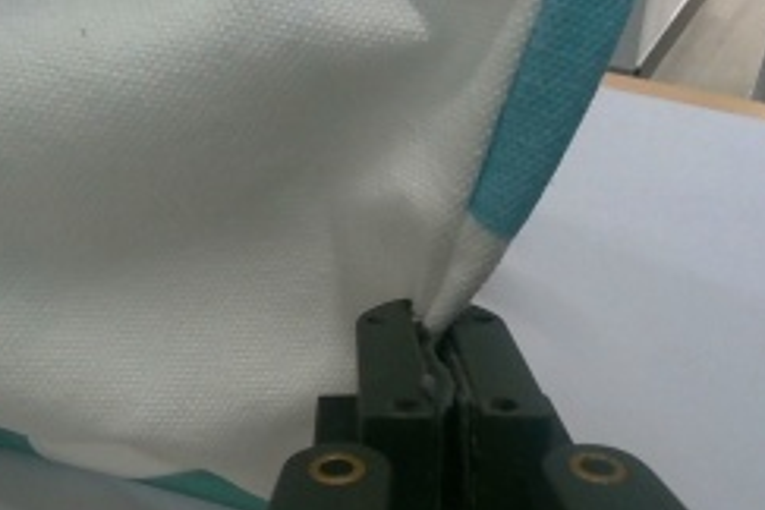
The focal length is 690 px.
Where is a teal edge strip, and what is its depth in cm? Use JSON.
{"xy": [543, 92], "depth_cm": 9.0}
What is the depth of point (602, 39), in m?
0.086
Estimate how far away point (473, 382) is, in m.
0.087
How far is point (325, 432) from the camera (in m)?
0.088
